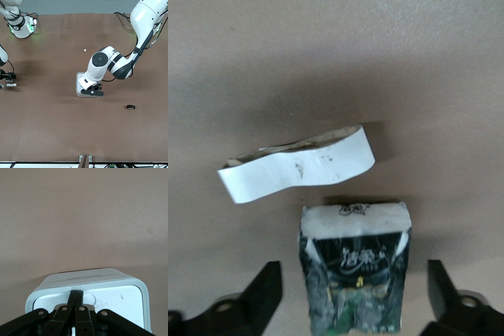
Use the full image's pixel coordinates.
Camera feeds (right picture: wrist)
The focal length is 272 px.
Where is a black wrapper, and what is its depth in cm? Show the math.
Position in the image: (354, 277)
Endpoints: (303, 271), (406, 268)
Apparent size = sqrt((406 - 303)**2 + (271 - 268)**2) = 103 px
True size ~ 5.0 cm
Distance = focal length * true size / apparent size = 272 * 5.0 / 103 = 13.2 cm
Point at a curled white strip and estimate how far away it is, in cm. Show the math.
Position in the image: (298, 164)
Endpoints: (224, 185), (370, 147)
Apparent size = sqrt((370 - 224)**2 + (185 - 147)**2) = 151 px
True size ~ 6.9 cm
Distance = focal length * true size / apparent size = 272 * 6.9 / 151 = 12.4 cm
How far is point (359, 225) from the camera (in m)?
0.13
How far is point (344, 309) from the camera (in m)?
0.13
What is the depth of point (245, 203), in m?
0.15
